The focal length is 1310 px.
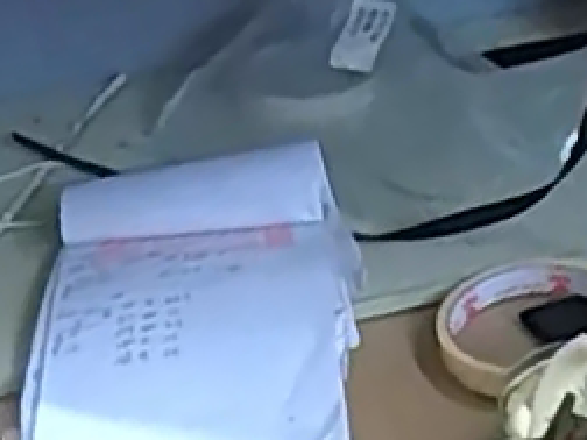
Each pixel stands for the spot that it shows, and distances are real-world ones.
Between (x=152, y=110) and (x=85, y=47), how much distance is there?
11.2 centimetres

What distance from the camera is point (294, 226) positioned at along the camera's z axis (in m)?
0.65

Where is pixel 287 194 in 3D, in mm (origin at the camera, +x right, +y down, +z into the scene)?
(-3, -13, 663)

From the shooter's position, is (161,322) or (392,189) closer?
(161,322)

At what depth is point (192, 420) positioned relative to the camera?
1.779ft

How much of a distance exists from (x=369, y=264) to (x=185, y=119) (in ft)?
0.62

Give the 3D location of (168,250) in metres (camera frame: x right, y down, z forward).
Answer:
(-0.062, 0.015, 0.643)

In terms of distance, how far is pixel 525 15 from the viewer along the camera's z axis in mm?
963

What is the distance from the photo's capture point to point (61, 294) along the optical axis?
615 millimetres

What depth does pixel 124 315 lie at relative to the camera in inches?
23.58

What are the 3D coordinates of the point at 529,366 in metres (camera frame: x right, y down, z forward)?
(0.095, 0.059, 0.526)

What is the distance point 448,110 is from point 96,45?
291 millimetres

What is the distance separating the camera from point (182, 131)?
2.623 feet

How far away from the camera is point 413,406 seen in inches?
22.15

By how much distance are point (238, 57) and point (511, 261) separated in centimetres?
26.0

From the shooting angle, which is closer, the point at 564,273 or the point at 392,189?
the point at 564,273

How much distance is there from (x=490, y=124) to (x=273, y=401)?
8.90 inches

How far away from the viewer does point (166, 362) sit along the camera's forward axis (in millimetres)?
575

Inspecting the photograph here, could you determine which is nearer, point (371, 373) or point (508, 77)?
point (371, 373)

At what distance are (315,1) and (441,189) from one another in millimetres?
178

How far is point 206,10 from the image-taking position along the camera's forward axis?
88.2 cm
